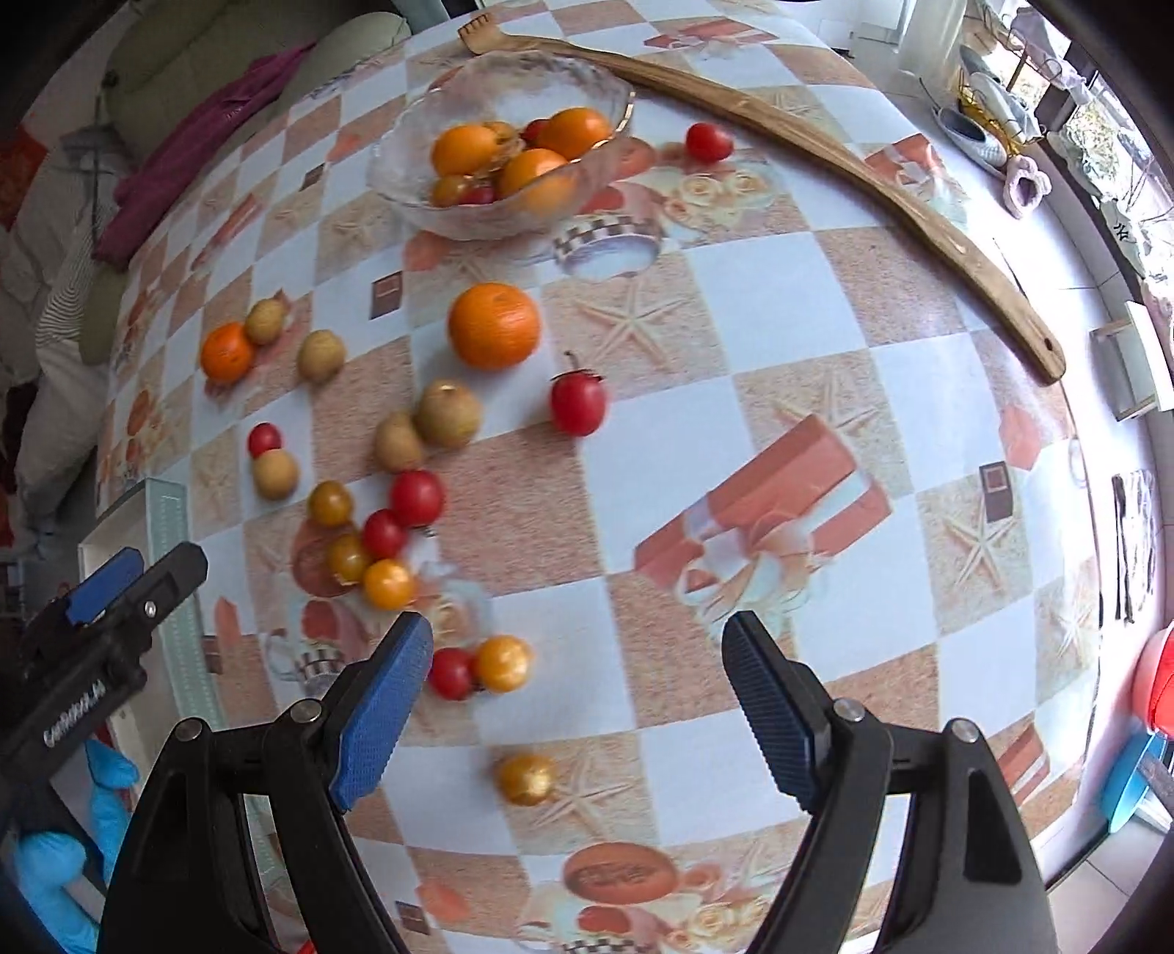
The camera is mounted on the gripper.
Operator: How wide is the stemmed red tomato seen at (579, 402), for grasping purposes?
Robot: About 21 millimetres, judging by the image.
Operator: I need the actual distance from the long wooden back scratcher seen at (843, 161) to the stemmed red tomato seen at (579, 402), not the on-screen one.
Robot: My estimate is 191 millimetres.
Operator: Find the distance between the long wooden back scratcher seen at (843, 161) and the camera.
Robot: Somewhere near 149 millimetres.
